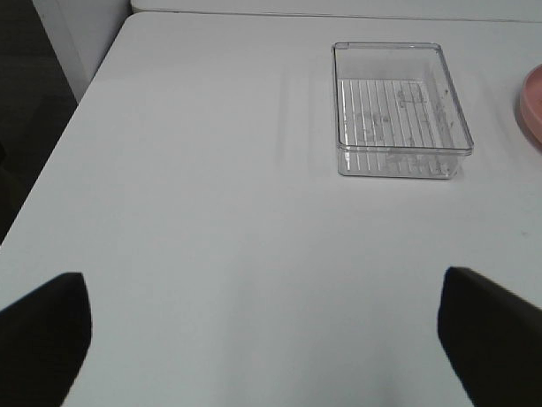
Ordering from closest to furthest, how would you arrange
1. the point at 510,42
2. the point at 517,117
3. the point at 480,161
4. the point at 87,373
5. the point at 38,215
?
the point at 87,373 → the point at 38,215 → the point at 480,161 → the point at 517,117 → the point at 510,42

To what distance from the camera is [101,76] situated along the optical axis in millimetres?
585

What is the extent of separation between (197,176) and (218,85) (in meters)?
0.162

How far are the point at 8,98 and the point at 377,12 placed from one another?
1627mm

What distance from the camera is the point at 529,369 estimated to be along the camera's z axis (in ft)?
0.288

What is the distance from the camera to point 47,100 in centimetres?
173.8

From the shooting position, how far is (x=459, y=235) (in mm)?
429

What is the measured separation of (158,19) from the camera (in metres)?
0.674

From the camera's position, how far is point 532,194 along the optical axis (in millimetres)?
461

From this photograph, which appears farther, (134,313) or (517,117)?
(517,117)

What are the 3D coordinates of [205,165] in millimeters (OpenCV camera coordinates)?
(-73, -42, 485)

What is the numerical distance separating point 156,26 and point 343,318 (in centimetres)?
52.5

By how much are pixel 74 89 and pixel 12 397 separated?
0.586 m

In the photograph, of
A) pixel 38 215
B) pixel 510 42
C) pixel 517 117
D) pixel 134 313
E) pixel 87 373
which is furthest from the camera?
pixel 510 42

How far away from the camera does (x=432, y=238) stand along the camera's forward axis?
1.402ft

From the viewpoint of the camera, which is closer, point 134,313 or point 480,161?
point 134,313

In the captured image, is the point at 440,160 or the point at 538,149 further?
the point at 538,149

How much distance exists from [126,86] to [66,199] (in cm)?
19.3

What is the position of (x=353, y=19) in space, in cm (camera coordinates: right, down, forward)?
(12.8, -28.5, 67.2)

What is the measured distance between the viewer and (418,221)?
0.440 metres

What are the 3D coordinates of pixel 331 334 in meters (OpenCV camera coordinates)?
(0.050, 0.108, 0.367)

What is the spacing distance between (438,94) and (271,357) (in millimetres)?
364

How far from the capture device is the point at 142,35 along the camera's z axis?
646 millimetres
